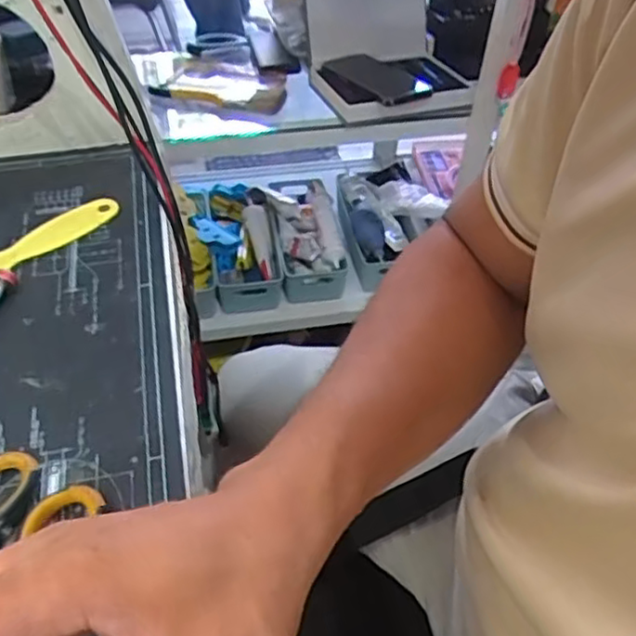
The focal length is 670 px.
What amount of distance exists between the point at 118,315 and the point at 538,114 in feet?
0.887

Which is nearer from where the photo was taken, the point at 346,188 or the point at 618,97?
the point at 618,97

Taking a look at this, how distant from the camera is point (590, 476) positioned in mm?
272

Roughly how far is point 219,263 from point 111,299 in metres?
0.624

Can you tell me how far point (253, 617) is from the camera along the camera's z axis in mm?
216

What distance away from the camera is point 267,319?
106.2 cm

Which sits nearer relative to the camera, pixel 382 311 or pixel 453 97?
pixel 382 311

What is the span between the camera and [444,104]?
0.897m

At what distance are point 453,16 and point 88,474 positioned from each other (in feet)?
3.002

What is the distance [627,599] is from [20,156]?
1.625 feet

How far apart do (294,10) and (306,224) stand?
0.335 metres

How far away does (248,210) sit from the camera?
3.508 feet

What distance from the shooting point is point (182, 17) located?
229.4cm

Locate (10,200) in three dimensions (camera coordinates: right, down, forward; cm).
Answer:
(-23.3, -8.9, 50.1)

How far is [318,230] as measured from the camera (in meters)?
1.071

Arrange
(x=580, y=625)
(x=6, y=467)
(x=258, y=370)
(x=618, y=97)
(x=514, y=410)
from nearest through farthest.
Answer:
(x=618, y=97)
(x=580, y=625)
(x=6, y=467)
(x=514, y=410)
(x=258, y=370)

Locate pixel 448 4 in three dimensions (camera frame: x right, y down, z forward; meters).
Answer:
(0.204, -0.488, 1.037)

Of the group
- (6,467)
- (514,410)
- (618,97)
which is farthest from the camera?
(514,410)

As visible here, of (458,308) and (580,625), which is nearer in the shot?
(580,625)

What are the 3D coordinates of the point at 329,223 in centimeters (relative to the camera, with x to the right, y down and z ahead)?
(1.8, -15.2, 107.4)

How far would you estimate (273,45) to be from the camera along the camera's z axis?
1.043 m

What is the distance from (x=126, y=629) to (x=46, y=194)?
376 mm

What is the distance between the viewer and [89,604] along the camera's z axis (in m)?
0.199
